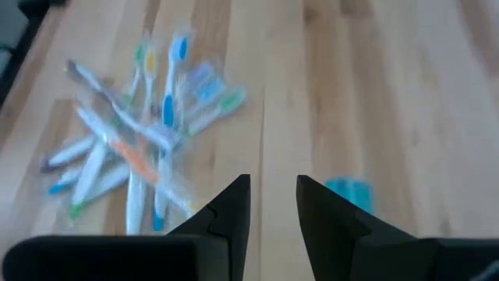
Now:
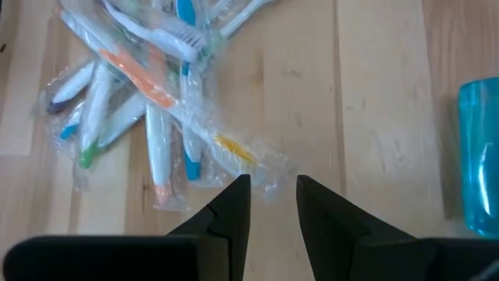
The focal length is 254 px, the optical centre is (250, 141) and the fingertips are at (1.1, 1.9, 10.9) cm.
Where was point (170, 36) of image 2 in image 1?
[157, 133]
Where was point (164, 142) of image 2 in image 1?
[140, 202]
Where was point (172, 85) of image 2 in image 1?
[152, 164]
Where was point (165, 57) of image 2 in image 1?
[150, 145]
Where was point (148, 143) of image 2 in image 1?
[127, 202]
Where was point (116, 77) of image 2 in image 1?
[108, 153]
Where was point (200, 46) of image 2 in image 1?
[176, 142]
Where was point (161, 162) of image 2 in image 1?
[135, 217]
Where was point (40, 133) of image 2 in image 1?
[27, 187]
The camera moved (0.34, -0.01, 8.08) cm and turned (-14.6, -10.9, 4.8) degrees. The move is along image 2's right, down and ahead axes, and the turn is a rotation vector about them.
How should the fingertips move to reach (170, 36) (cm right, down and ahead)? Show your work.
Same point in image 1: (157, 133)
Lens distortion: small
Without the rotation = (157, 133) rotated by (14.6, 10.9, -4.8) degrees = (204, 74)
Shift in y = 74 − 36 = 38 px
Pixels from centre = 74 − 141 = -67 px
Depth = (focal length × move down − pixels from centre × move ahead) / shift = (254 × (-0.01) − (-67) × 8.08) / 38 = (-2.54 − (-541.36)) / 38 = 538.82 / 38 = 14.2 cm
Right of the camera = (x − centre x) × depth / focal length = (170 − 250) × 14.2 / 254 = -4.5 cm
Down from the camera = (y − centre y) × depth / focal length = (36 − 141) × 14.2 / 254 = -5.9 cm
From the fingertips = (right, down, depth) − fingertips = (-4.5, -5.9, 14.2) − (1.1, 1.9, 10.9) = (-5.6, -7.8, 3.3) cm
Between the fingers? no
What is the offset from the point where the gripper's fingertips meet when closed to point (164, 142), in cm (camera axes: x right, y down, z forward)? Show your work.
Same point in image 1: (140, 202)
Lens distortion: small
Without the rotation = (140, 202) rotated by (14.6, 10.9, -4.8) degrees = (198, 141)
Shift in x = 198 − 164 = 34 px
Pixels from centre = 198 − 250 = -52 px
Depth = (focal length × move right − pixels from centre × move ahead) / shift = (254 × 0.34 − (-52) × 8.08) / 34 = (86.36 − (-420.16)) / 34 = 506.52 / 34 = 14.9 cm
Right of the camera = (x − centre x) × depth / focal length = (164 − 250) × 14.9 / 254 = -5.0 cm
Down from the camera = (y − centre y) × depth / focal length = (142 − 141) × 14.9 / 254 = 0.1 cm
From the fingertips = (right, down, depth) − fingertips = (-5.0, 0.1, 14.9) − (1.1, 1.9, 10.9) = (-6.1, -1.8, 4.0) cm
Between the fingers? no
